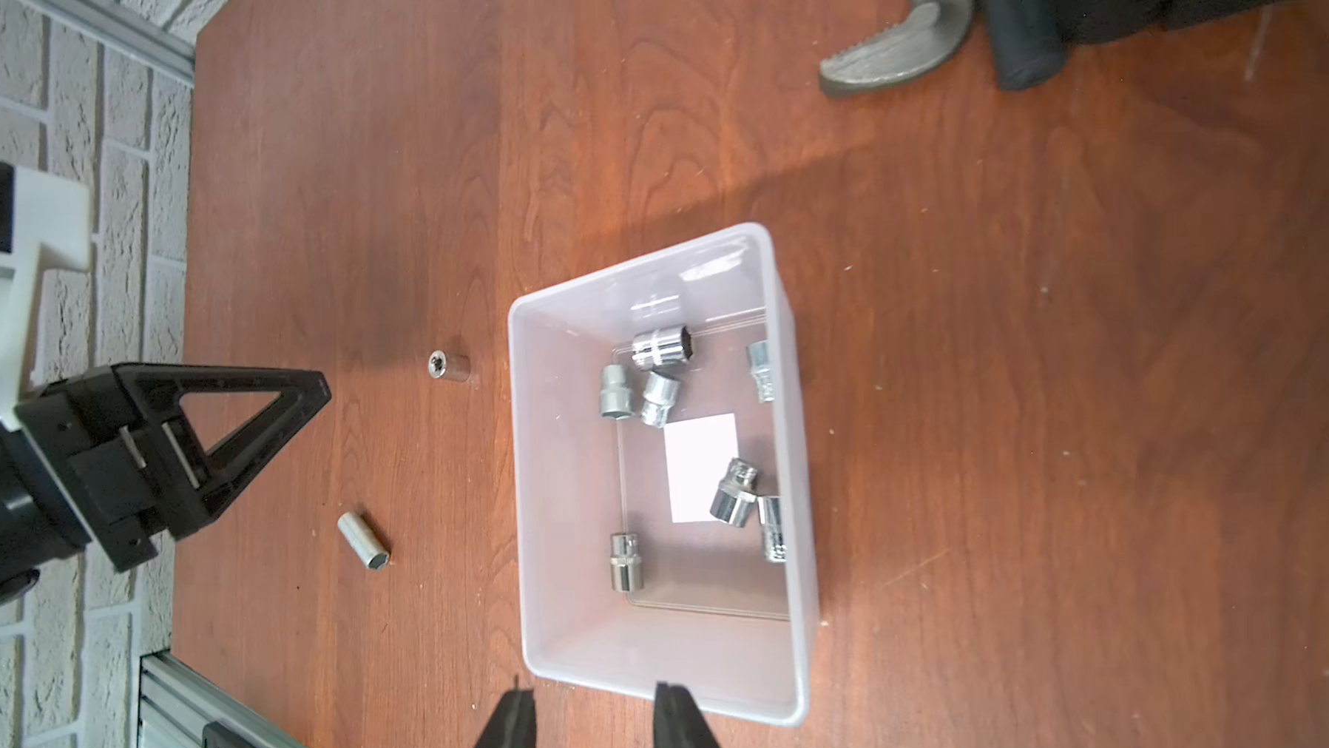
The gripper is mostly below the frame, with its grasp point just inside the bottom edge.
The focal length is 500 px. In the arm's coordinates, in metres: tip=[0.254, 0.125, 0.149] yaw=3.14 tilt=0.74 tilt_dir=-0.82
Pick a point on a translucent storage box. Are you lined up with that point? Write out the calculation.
Translucent storage box: pixel (713, 630)
Going straight down, the gripper lands at: (774, 578)
Offset right in the picture ≈ -0.022 m
Offset up in the picture ≈ -0.021 m
Picture right, in the arm's axes = (cos(yaw), sin(yaw)) = (cos(3.14), sin(3.14)) = (-1.000, 0.002)
Picture up, in the arm's axes = (-sin(yaw), cos(yaw)) = (-0.002, -1.000)
Move = offset right × picture right + offset up × picture up = -0.022 × (-1.000, 0.002) + (-0.021) × (-0.002, -1.000) = (0.022, 0.021) m
Goal = tip + move = (0.254, 0.125) + (0.022, 0.021) = (0.276, 0.146) m
Distance to move = √(0.022² + 0.021²) = 0.030 m
Lined up (within 0.02 m)? 0.030 ≥ 0.02, so no
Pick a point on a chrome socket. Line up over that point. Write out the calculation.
Chrome socket: pixel (733, 504)
Going straight down, the gripper lands at: (774, 578)
Offset right in the picture ≈ -0.015 m
Offset up in the picture ≈ 0.030 m
Picture right, in the arm's axes = (cos(yaw), sin(yaw)) = (cos(3.14), sin(3.14)) = (-1.000, 0.002)
Picture up, in the arm's axes = (-sin(yaw), cos(yaw)) = (-0.002, -1.000)
Move = offset right × picture right + offset up × picture up = -0.015 × (-1.000, 0.002) + 0.030 × (-0.002, -1.000) = (0.015, -0.030) m
Goal = tip + move = (0.254, 0.125) + (0.015, -0.030) = (0.269, 0.095) m
Distance to move = √(0.015² + (-0.030)²) = 0.034 m
Lined up before the move (within 0.02 m)? 0.034 ≥ 0.02, so no
